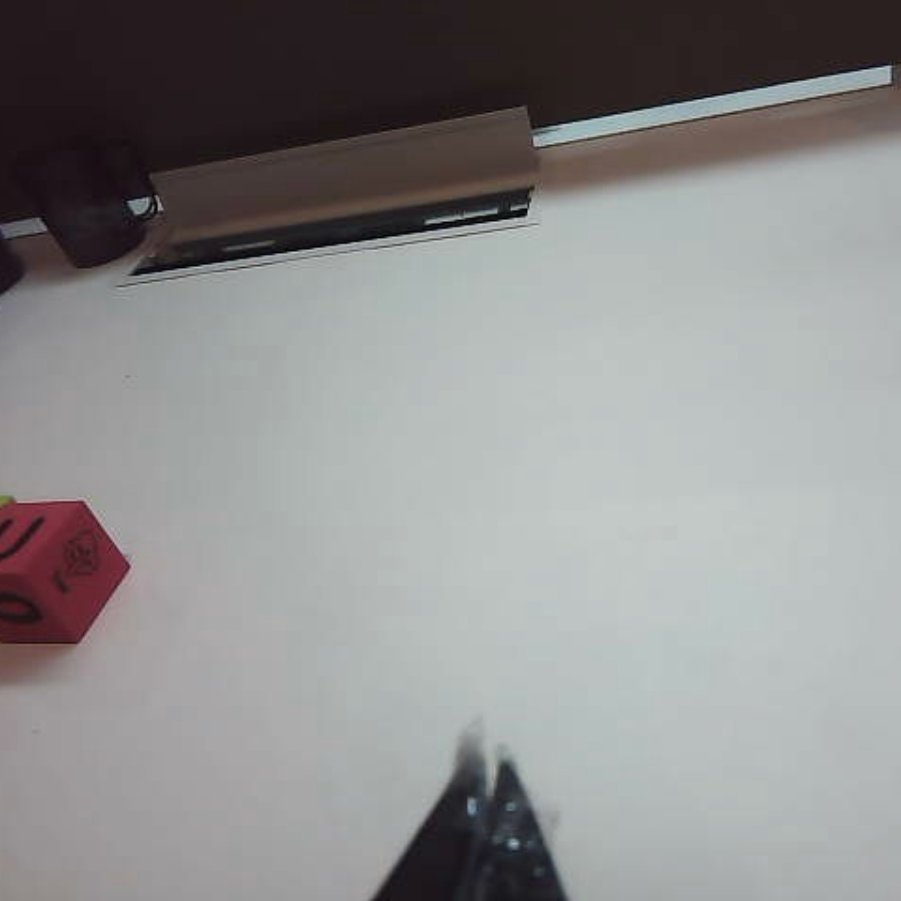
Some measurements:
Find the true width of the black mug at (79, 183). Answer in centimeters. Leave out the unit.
10.1

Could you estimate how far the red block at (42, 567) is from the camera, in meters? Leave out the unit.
0.410

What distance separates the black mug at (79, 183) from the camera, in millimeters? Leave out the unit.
775

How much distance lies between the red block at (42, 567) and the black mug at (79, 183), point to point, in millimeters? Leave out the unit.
507

